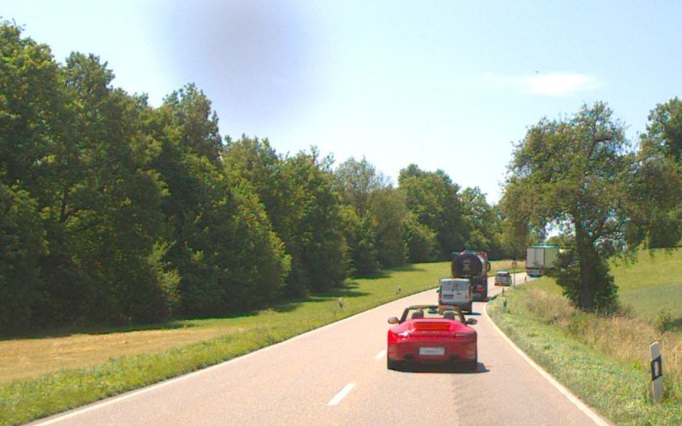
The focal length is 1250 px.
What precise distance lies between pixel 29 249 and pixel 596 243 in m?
37.1

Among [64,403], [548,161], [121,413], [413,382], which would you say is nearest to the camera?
[121,413]

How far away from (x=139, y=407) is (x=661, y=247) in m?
49.8

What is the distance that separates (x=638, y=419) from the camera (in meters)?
14.9

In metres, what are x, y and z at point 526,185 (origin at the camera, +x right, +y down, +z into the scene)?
(9.83, -1.42, 66.19)

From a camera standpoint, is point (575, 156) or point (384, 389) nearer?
point (384, 389)

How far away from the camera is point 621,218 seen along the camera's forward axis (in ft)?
203

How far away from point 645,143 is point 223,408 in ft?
166

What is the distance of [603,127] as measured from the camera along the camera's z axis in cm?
6559

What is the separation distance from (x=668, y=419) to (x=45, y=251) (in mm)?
69203

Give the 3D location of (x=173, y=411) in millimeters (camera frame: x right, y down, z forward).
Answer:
(-2315, 2633, 17582)

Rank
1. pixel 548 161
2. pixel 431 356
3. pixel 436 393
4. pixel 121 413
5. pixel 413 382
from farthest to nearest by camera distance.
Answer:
1. pixel 548 161
2. pixel 431 356
3. pixel 413 382
4. pixel 436 393
5. pixel 121 413

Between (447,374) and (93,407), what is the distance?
312 inches

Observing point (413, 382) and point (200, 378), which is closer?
point (413, 382)

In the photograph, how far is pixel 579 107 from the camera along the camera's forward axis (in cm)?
6689

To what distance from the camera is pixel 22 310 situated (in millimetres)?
80851

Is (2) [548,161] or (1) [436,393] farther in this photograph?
(2) [548,161]

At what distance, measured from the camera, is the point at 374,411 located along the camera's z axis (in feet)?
54.7

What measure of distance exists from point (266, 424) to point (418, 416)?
2.06 m

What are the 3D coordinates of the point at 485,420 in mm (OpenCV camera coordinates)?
(1807, 2483, 15510)

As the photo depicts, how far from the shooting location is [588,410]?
16835 millimetres

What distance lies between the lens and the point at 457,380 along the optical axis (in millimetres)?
22422

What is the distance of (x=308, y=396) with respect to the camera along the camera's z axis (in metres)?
18.9
